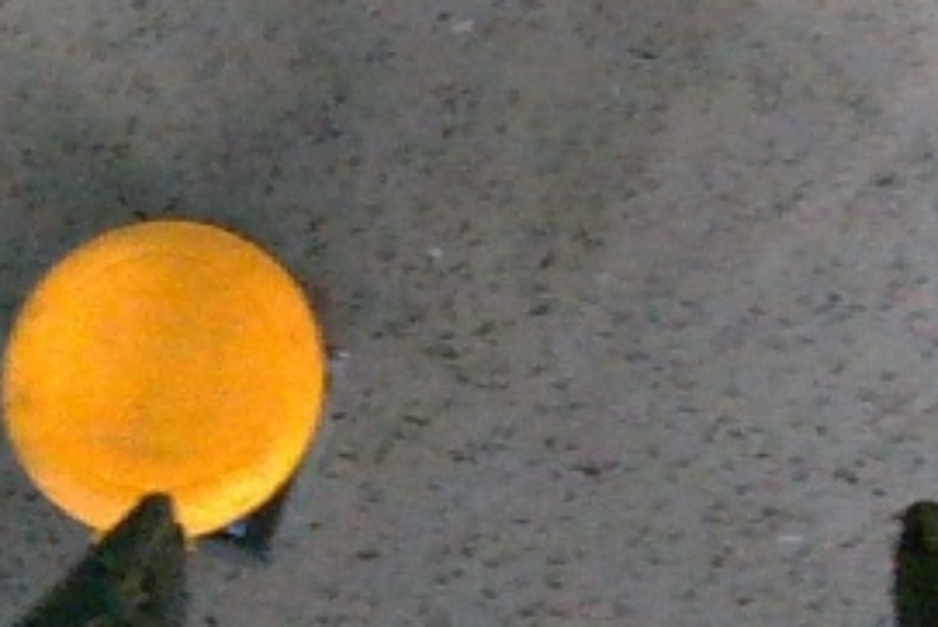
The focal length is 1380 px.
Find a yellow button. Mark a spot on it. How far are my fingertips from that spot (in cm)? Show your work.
Where the fingertips would meet: at (545, 540), depth ≈ 10.0 cm
Yellow button: at (164, 351), depth ≈ 16.1 cm
Ahead = object depth - fingertip depth = 16.1 - 10.0 = 6.1 cm
Right of the fingertips ≈ -4.0 cm
Down from the fingertips ≈ -0.8 cm
Total distance = √(ahead² + right² + down²) = √(6.1² + (-4.0)² + (-0.8)²) = 7.3 cm
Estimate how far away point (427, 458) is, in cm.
23.2
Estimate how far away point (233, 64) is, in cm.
25.2
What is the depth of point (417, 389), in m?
0.23
